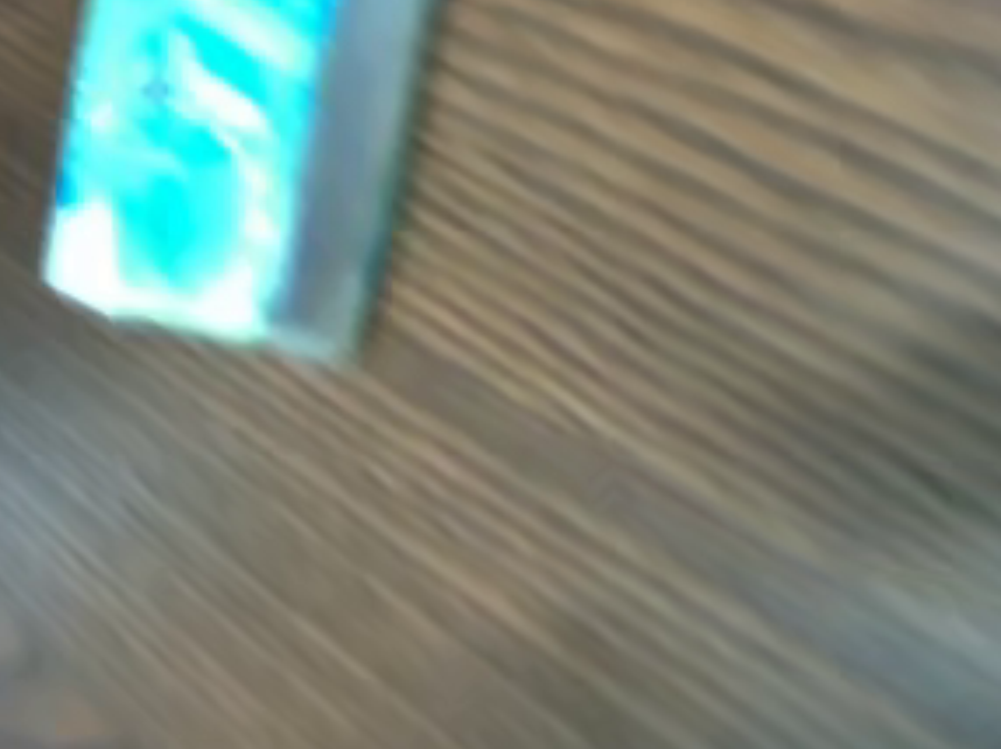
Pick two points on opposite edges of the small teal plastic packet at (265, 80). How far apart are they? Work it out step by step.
True size ≈ 5.3 cm
Endpoints: (82, 44), (408, 109)
Size in pixels = √((408 - 82)² + (109 - 44)²) = 332 px
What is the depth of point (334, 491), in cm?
18.6
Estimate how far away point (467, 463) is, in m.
0.17
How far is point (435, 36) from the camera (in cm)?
18.1
